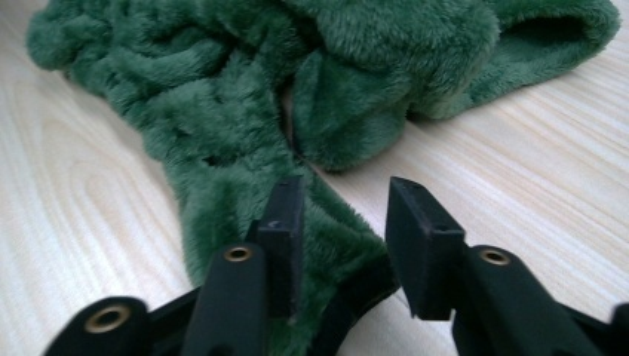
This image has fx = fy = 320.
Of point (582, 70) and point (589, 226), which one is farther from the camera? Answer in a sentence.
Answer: Point (582, 70) is the more distant one.
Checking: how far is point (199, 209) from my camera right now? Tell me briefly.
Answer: 0.098 meters.
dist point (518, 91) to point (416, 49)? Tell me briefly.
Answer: Estimated: 0.098 meters.
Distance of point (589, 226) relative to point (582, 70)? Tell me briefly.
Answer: roughly 0.102 meters
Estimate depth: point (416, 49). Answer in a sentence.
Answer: It's 0.117 meters away.
